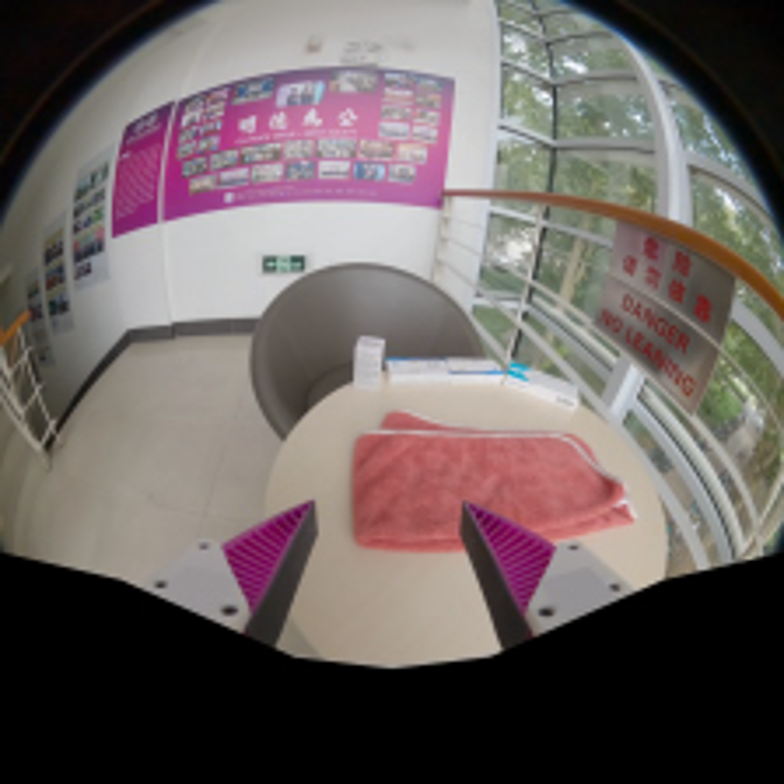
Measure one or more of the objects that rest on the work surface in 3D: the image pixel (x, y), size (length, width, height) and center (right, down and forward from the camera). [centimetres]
red towel: [414, 477]; [36.3, 18.3, 3.0]; [13.6, 10.7, 34.9] cm

